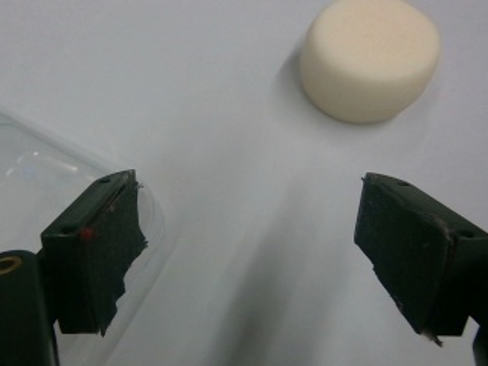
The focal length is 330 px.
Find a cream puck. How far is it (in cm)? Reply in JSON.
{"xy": [369, 60], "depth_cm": 15.2}
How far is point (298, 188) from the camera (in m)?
0.167
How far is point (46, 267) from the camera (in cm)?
6.6
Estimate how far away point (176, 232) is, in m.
0.161
